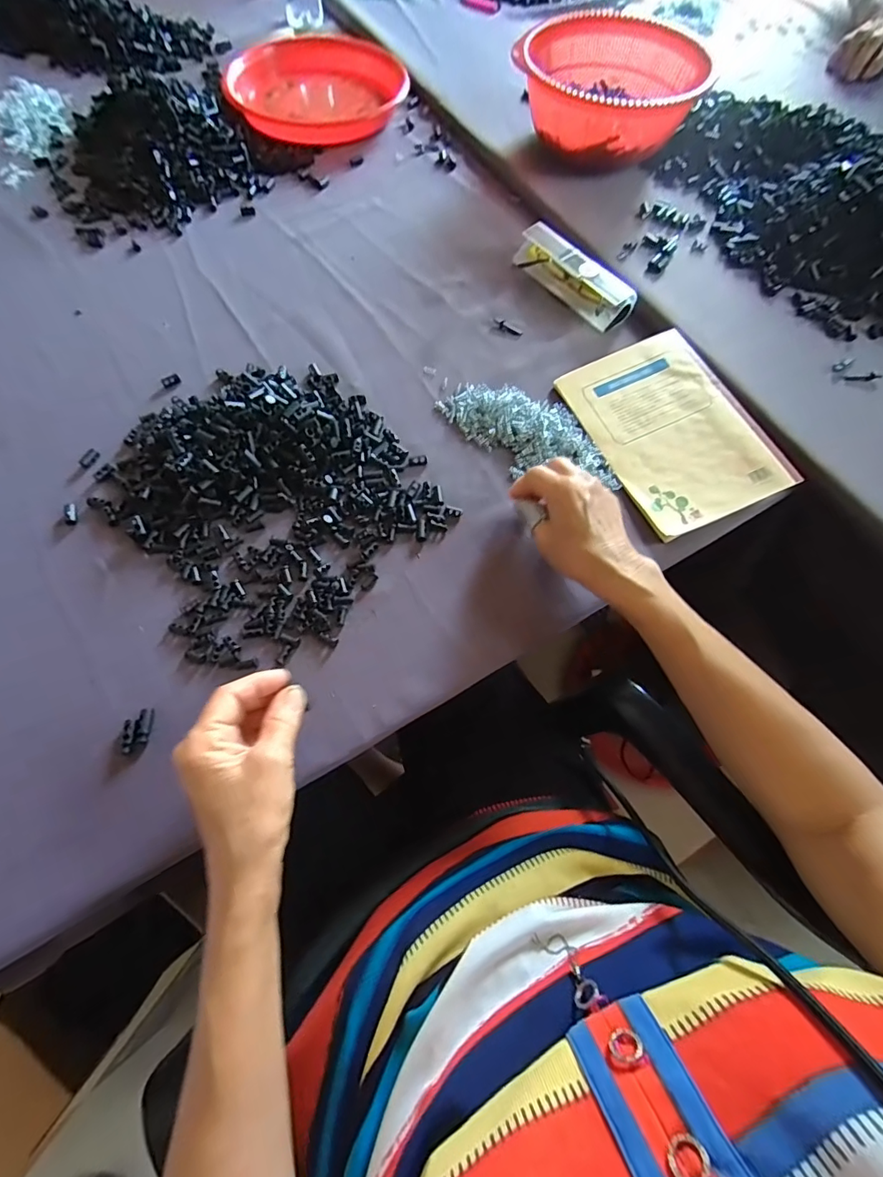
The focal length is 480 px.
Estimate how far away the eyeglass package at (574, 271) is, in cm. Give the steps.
Edge pixels: (523, 232), (629, 316)
Physical size ≈ 15.4 cm
Apparent size = √((629 − 523)² + (316 − 232)²) = 135 px
Distance = focal length × physical size ÷ apparent size = 480 × 15.4 ÷ 135 = 54.8 cm
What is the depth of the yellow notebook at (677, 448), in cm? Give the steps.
Edge pixels: (617, 350), (732, 514)
Physical size ≈ 19.3 cm
Apparent size = √((732 − 617)² + (514 − 350)²) = 200 px
Distance = focal length × physical size ÷ apparent size = 480 × 19.3 ÷ 200 = 46.3 cm
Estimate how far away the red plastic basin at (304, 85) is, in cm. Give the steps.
Edge pixels: (221, 88), (410, 88)
Physical size ≈ 27.0 cm
Apparent size = 410 − 221 = 189 px
Distance = focal length × physical size ÷ apparent size = 480 × 27.0 ÷ 189 = 68.6 cm
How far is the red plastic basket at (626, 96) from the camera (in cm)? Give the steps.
Edge pixels: (513, 61), (714, 61)
Physical size ≈ 26.4 cm
Apparent size = 714 − 513 = 201 px
Distance = focal length × physical size ÷ apparent size = 480 × 26.4 ÷ 201 = 63.0 cm
